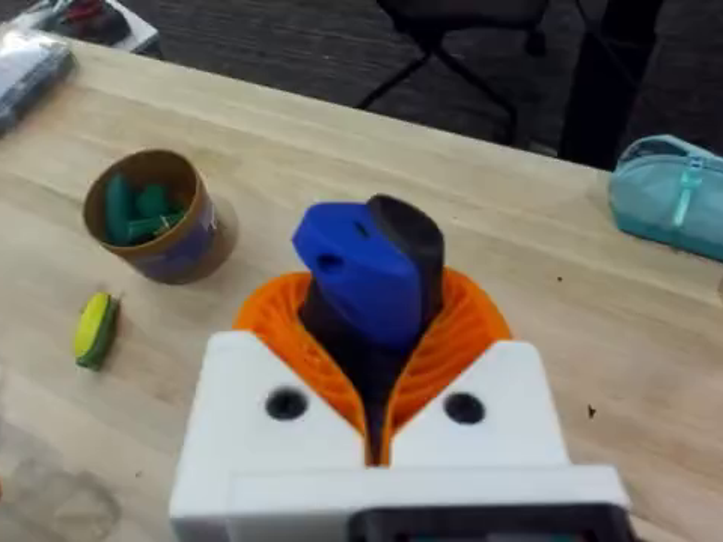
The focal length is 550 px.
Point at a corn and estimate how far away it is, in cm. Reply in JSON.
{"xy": [97, 327], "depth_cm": 63.6}
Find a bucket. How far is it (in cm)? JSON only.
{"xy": [154, 214], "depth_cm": 67.8}
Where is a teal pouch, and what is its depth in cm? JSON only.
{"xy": [714, 196], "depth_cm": 54.4}
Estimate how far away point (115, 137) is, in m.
0.862
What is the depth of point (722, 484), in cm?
48.8
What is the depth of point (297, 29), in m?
2.312
